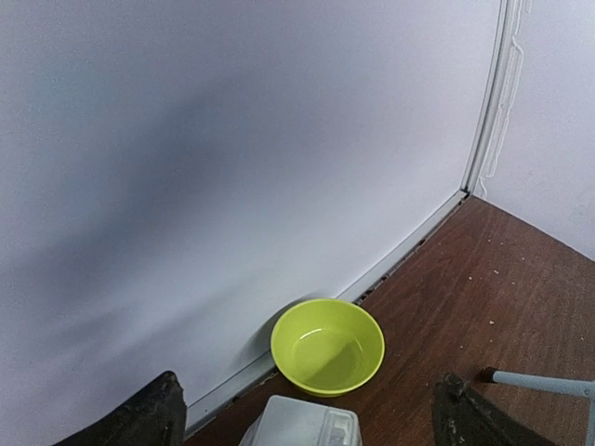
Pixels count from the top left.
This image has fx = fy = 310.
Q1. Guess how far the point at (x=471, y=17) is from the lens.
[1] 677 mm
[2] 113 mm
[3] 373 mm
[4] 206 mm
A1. 3

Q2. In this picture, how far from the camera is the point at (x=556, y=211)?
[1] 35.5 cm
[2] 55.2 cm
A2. 2

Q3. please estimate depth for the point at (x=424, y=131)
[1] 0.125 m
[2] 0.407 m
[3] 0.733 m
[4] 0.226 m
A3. 2

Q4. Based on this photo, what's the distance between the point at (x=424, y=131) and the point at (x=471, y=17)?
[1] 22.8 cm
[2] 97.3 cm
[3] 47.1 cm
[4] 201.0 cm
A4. 1

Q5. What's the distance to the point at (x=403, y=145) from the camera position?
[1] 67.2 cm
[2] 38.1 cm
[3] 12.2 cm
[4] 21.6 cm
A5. 2

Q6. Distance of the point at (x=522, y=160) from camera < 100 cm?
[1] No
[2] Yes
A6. 2

